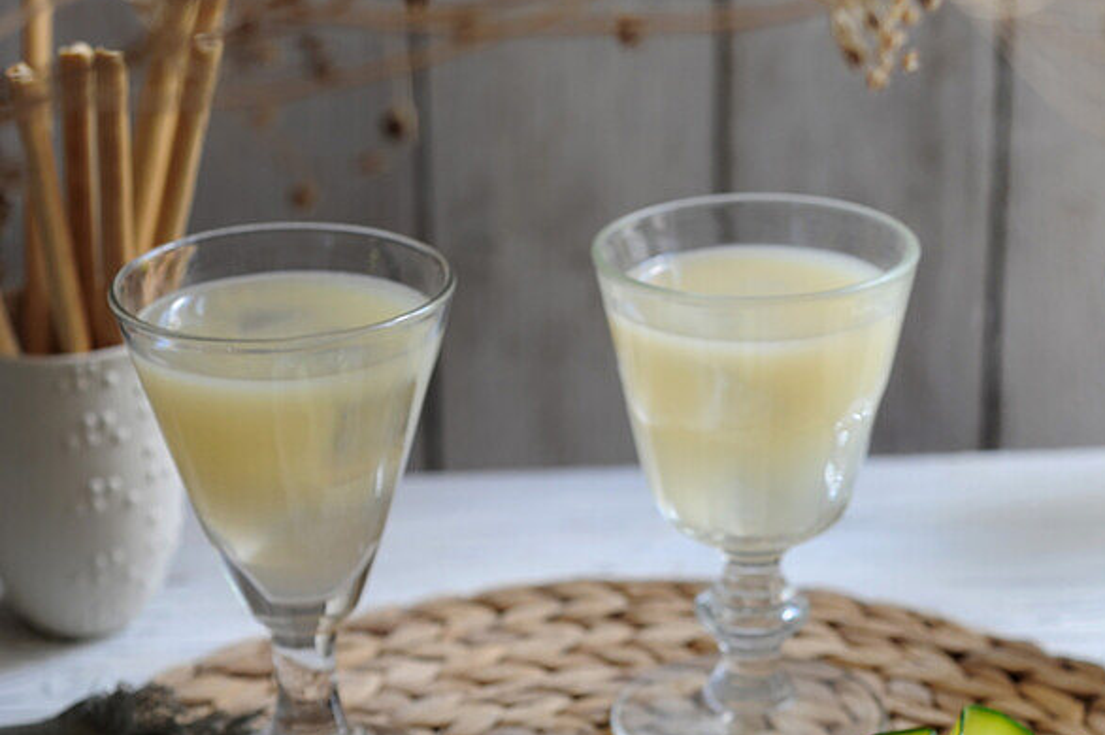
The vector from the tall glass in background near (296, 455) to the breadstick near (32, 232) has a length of 0.15 metres.
